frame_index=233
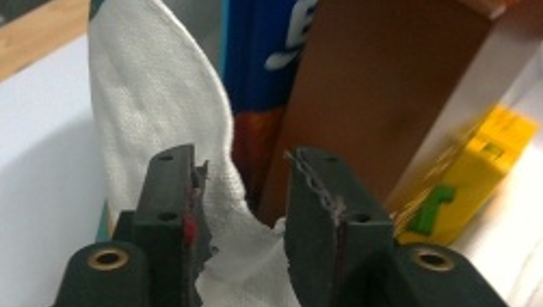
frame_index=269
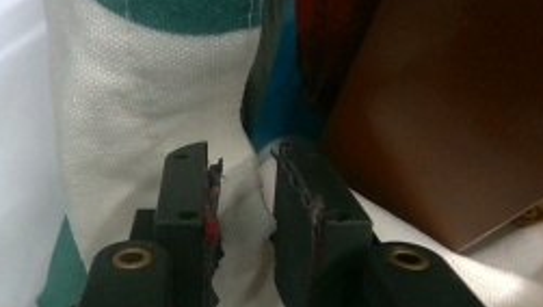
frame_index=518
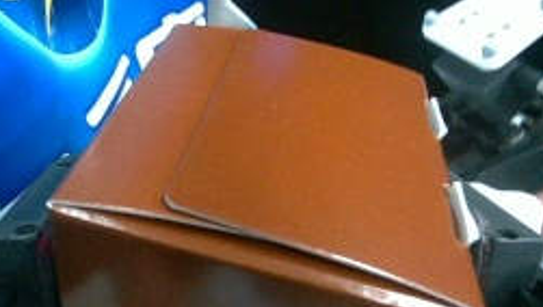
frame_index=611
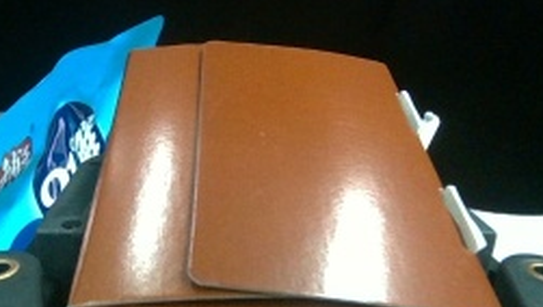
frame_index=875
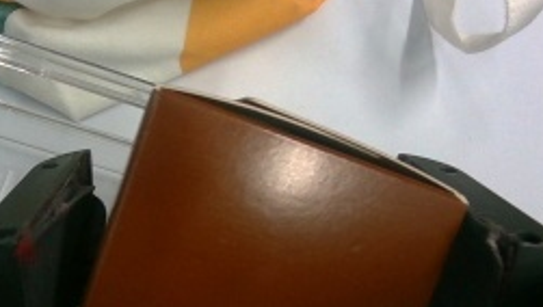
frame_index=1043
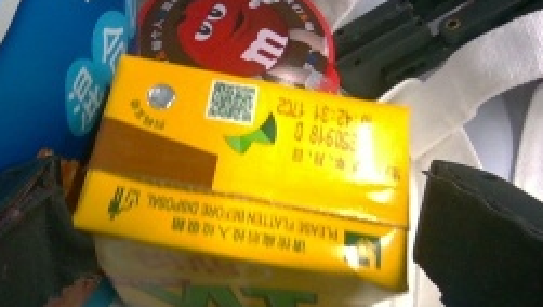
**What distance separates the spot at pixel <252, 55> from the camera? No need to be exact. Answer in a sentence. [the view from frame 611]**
The distance from the camera to the spot at pixel <252, 55> is 4 inches.

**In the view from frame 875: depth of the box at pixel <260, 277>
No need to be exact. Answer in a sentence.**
The depth at the box at pixel <260, 277> is 3 inches.

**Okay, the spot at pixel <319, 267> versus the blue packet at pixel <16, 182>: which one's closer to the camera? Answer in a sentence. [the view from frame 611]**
In the depth comparison of the spot at pixel <319, 267> and the blue packet at pixel <16, 182>, the closer one is the spot at pixel <319, 267>.

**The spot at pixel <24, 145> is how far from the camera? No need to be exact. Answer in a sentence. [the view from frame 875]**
Along the camera's viewing axis, the spot at pixel <24, 145> is 7 inches out.

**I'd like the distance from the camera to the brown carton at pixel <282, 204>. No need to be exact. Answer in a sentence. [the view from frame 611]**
From where the picture was taken, the brown carton at pixel <282, 204> is about 3 inches away.

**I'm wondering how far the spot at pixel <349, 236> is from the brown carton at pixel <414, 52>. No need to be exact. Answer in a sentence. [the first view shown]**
From the brown carton at pixel <414, 52> to the spot at pixel <349, 236> it is 3 inches.

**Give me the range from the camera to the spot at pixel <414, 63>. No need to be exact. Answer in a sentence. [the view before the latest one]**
Along the camera's viewing axis, the spot at pixel <414, 63> is 10 inches out.

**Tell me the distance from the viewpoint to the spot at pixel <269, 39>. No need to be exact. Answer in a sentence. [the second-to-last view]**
In camera coordinates, the spot at pixel <269, 39> has a depth of 9 inches.

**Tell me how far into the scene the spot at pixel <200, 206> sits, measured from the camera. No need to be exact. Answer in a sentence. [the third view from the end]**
The camera sees the spot at pixel <200, 206> at a depth of 3 inches.

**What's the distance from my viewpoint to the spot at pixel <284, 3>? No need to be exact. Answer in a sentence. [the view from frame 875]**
From where the picture was taken, the spot at pixel <284, 3> is about 8 inches away.

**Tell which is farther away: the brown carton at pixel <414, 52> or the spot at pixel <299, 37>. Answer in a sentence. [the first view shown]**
Of the brown carton at pixel <414, 52> and the spot at pixel <299, 37>, the one farther from the camera is the spot at pixel <299, 37>.

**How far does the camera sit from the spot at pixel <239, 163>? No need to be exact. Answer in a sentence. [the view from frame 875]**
The spot at pixel <239, 163> sits 3 inches from the camera.

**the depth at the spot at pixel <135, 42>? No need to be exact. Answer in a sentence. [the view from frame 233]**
The distance between the lens and the spot at pixel <135, 42> is 5 inches.

